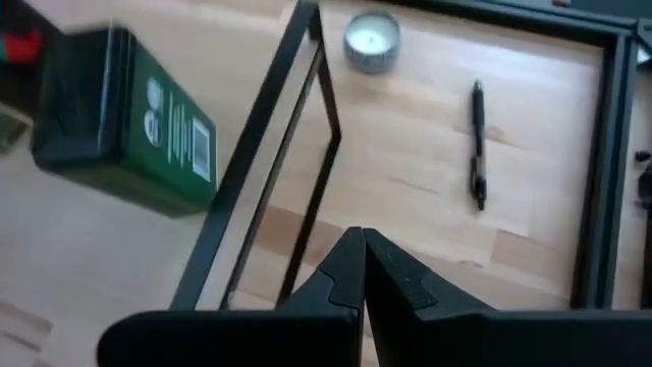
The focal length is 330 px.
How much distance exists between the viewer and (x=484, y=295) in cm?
30.0

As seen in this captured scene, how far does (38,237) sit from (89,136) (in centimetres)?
29.5

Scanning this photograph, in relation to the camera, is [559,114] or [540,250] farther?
[559,114]

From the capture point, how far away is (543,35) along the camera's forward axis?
37.3cm

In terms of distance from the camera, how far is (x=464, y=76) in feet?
1.198

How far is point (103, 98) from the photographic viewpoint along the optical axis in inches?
6.01

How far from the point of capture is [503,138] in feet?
1.121

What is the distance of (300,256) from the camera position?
0.323m

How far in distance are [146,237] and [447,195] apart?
311 mm

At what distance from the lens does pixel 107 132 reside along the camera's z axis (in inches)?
5.86

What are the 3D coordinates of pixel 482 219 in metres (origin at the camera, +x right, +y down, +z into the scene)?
(0.145, 0.034, 0.320)

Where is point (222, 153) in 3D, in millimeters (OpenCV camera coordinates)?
(-121, -34, 362)

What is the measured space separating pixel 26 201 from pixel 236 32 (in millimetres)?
304

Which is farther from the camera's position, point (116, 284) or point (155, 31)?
point (155, 31)

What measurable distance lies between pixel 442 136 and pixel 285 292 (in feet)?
0.735

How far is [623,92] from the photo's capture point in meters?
0.327

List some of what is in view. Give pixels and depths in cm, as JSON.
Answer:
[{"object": "tin", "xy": [121, 116], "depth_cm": 15.4}, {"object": "black pen", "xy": [477, 143], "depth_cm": 33.7}]

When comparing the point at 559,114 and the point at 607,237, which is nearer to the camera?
the point at 607,237
